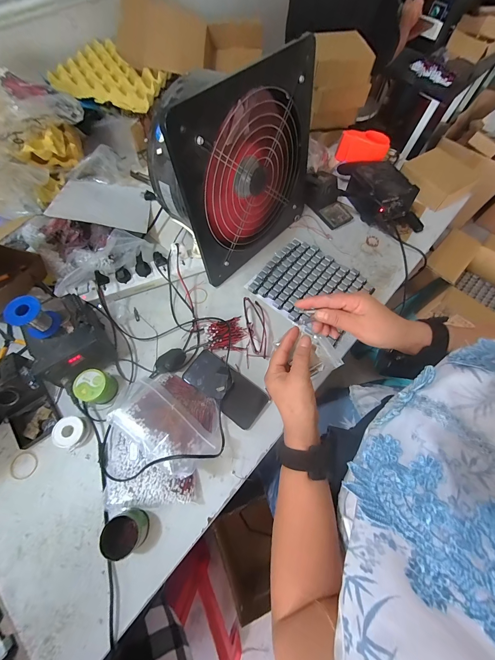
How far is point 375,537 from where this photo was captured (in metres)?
0.16

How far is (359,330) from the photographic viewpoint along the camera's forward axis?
32.6 centimetres

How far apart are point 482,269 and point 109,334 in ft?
3.84

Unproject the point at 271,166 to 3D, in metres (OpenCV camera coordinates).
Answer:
(0.047, -0.328, 0.532)

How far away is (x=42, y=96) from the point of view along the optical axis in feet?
2.16

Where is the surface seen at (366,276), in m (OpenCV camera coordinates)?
(0.298, -0.134, 0.664)

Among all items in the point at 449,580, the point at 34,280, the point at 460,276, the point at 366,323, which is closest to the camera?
the point at 449,580

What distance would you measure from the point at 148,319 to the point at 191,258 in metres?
0.18

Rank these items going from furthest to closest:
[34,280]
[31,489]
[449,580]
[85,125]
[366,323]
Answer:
[85,125], [34,280], [31,489], [366,323], [449,580]

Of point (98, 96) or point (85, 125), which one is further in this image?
point (85, 125)

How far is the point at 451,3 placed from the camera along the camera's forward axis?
3.627 ft

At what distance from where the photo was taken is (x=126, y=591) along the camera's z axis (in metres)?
0.41

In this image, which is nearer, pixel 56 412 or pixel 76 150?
pixel 56 412

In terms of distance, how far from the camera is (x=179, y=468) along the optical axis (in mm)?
405

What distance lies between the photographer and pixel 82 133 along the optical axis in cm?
82.1

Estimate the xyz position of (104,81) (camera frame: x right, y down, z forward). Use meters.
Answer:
(-0.395, -0.685, 0.733)

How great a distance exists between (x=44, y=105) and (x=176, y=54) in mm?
378

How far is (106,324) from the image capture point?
1.903 ft

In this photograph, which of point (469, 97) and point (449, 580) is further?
point (469, 97)

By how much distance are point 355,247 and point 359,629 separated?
2.327 feet

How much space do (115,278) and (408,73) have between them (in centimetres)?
152.6

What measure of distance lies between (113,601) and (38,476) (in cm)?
23.2

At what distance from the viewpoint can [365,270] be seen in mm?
669
